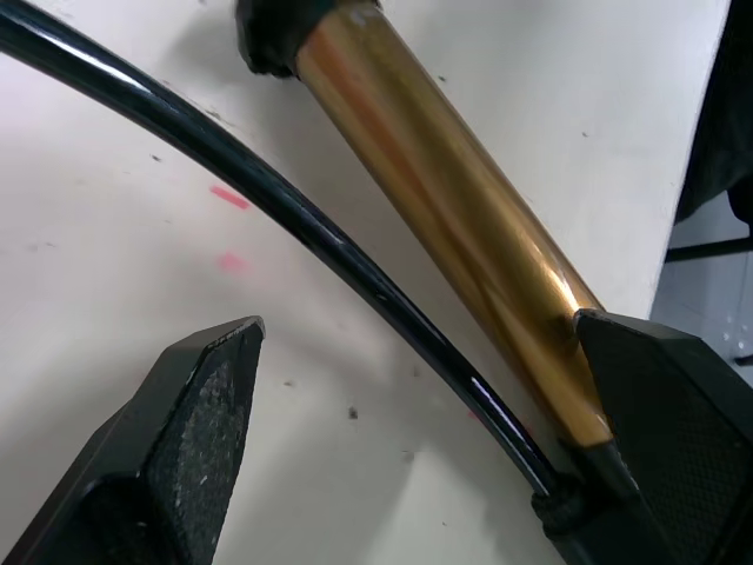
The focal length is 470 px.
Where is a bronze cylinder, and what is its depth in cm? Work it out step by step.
Pixel: (487, 241)
Edge pixels: (431, 254), (516, 191)
Apparent size = √((516 - 431)² + (254 - 191)²) = 106 px
Actual size ≈ 2.6 cm
Distance = focal length × actual size / apparent size = 470 × 2.6 / 106 = 11.5 cm
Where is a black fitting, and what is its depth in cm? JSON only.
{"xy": [273, 26], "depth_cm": 11.7}
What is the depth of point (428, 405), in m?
0.12
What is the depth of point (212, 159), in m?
0.08
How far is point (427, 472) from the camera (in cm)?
11.4
